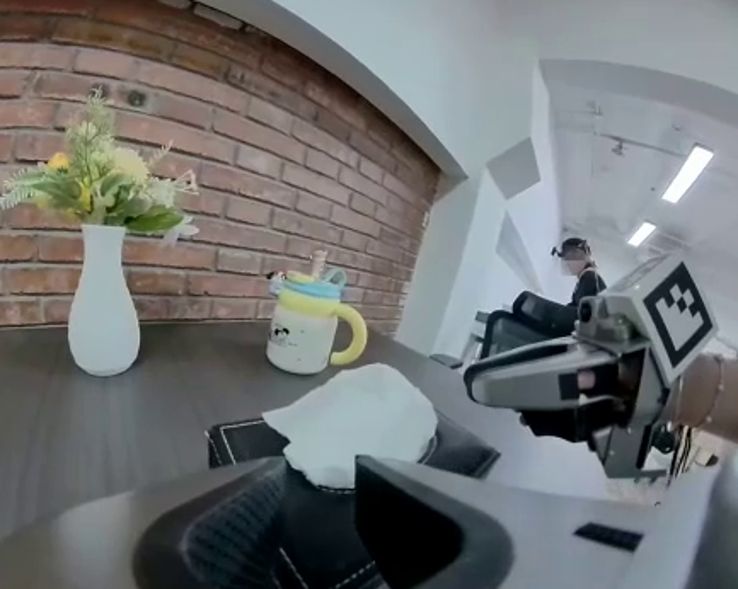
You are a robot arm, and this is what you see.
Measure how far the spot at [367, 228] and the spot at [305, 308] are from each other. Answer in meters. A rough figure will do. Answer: Just about 0.53 m.
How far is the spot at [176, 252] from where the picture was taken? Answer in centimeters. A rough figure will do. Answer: Maybe 44 cm.
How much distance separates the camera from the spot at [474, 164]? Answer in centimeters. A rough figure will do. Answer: About 103 cm.
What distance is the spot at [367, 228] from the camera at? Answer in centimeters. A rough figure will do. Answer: Estimated at 87 cm.
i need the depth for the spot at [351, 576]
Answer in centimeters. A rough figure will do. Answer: Depth: 7 cm.
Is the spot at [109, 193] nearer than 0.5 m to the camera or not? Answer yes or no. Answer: Yes
